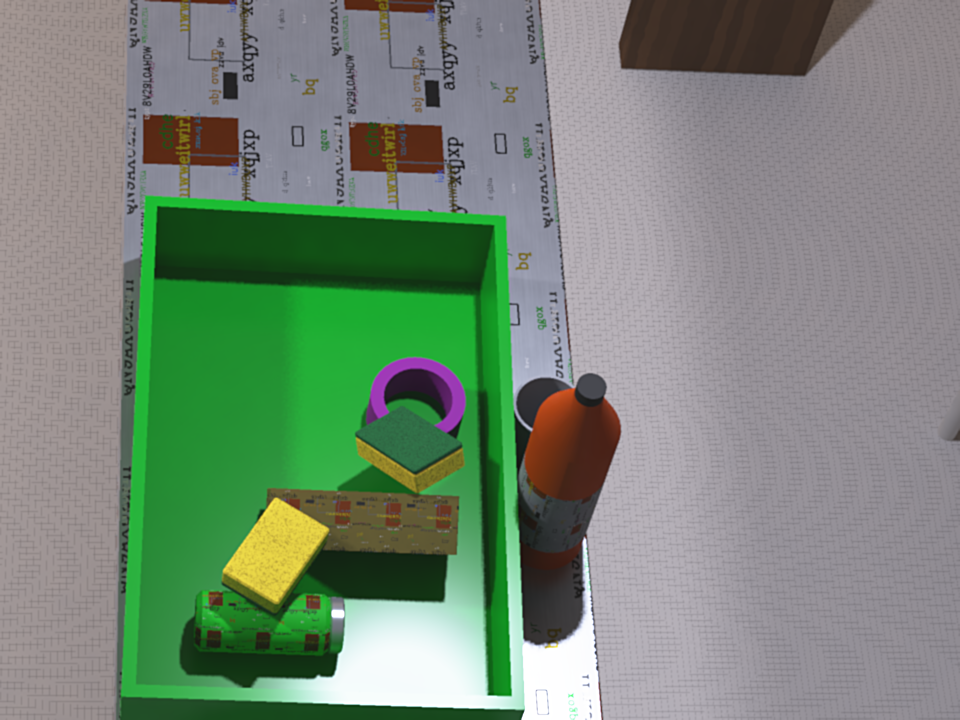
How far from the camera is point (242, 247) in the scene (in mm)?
2994

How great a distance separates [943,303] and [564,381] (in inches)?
53.67

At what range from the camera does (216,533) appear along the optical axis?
2.851 m

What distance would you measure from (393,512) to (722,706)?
3.370ft

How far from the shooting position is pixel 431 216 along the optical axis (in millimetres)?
2965

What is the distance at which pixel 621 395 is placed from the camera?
392.3 cm

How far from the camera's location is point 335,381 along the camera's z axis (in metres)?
2.972

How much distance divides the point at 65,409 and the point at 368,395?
0.938m

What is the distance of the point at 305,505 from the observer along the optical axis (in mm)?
2786

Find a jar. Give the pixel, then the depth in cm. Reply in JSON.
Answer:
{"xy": [267, 631], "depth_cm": 273.8}

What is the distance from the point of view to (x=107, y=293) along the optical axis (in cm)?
389.5

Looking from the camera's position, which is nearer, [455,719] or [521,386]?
[455,719]

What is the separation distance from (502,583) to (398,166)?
0.603m

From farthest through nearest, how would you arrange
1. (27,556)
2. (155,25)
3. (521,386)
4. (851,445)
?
(851,445)
(27,556)
(155,25)
(521,386)

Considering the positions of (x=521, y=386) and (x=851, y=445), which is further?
(x=851, y=445)

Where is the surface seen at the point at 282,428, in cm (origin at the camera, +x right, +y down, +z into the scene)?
(-21.7, 7.5, 293.1)

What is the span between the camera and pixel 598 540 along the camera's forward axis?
3.789 meters

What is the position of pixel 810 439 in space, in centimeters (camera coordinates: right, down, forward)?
(48.6, 11.7, 392.8)
